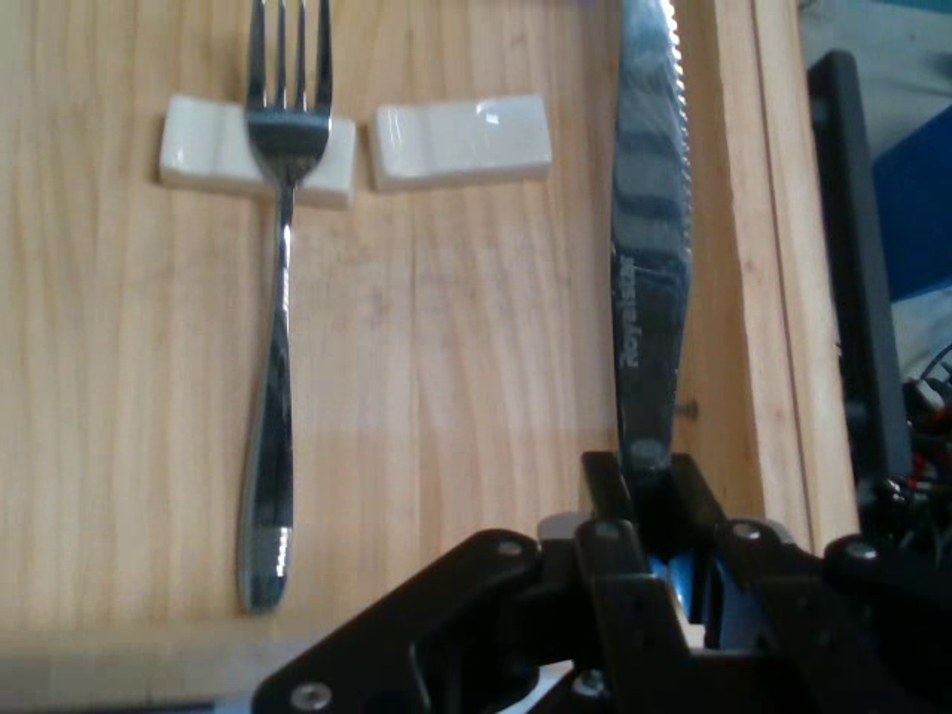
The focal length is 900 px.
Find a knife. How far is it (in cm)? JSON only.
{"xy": [650, 268], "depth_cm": 16.7}
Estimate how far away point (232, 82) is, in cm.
37.7
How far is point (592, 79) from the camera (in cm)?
40.6
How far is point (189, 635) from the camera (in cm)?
28.1
